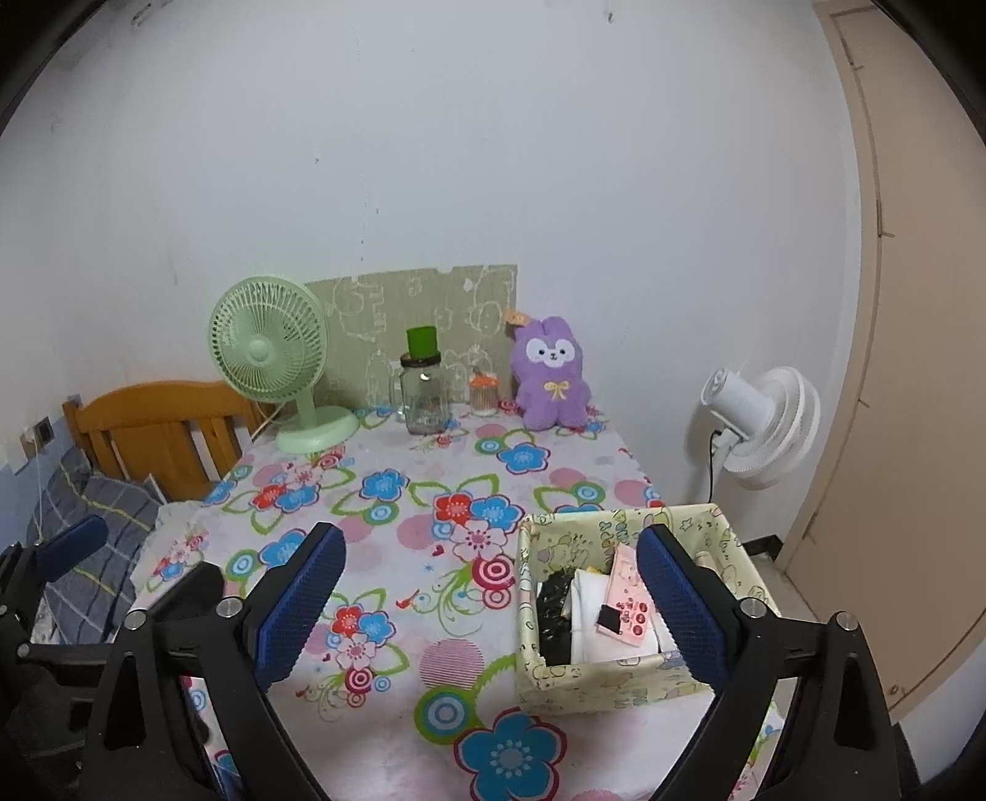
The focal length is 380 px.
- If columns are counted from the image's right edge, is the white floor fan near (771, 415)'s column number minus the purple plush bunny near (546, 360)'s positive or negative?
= negative
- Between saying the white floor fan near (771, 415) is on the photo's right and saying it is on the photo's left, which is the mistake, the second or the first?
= the second
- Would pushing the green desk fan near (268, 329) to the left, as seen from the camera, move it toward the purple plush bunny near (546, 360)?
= no
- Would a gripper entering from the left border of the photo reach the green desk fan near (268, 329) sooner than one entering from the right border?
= yes
